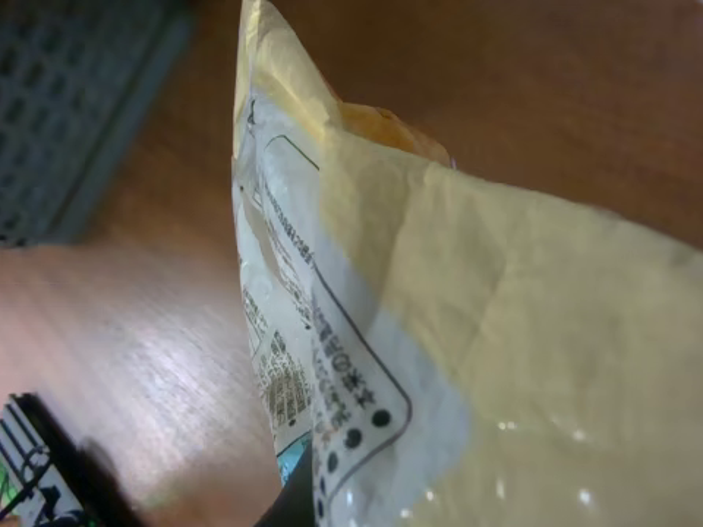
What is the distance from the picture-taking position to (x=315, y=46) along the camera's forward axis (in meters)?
0.451

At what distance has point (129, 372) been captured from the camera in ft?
1.600

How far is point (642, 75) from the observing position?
0.315 metres

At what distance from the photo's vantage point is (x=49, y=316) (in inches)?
22.23

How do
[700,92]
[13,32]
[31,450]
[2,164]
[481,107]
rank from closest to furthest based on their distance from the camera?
[700,92], [481,107], [13,32], [2,164], [31,450]

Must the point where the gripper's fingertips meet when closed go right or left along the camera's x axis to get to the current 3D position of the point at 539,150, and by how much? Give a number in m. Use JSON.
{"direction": "right", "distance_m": 0.134}

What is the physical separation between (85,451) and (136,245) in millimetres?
221

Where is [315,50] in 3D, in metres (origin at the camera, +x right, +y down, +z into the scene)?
(-0.034, -0.202, 0.450)

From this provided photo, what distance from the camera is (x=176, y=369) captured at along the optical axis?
1.507ft

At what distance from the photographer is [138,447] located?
1.525 feet

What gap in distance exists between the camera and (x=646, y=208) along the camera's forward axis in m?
0.300

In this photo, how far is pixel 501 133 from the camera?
0.353 m

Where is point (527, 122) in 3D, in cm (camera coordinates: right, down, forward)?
(13.0, -10.4, 34.5)

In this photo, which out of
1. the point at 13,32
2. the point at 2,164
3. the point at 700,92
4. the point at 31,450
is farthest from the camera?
the point at 31,450

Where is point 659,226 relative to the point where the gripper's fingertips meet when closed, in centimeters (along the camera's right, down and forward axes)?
(19.3, -5.8, 19.9)

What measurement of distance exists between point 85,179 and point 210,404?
29.7 centimetres

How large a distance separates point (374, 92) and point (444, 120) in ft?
0.240

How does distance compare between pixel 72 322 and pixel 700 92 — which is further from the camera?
pixel 72 322

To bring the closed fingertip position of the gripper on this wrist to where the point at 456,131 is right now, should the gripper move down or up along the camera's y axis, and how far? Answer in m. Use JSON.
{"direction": "up", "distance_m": 0.138}

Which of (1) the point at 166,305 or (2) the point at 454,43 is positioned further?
(1) the point at 166,305

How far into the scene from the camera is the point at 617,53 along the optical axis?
1.064ft

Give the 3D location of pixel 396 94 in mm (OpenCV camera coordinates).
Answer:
(38, -143, 400)

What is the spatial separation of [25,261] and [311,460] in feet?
2.208

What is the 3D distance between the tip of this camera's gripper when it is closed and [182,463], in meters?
0.404

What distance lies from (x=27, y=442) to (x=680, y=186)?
2.102 feet

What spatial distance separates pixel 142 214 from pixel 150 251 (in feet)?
0.150

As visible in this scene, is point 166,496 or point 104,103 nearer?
point 166,496
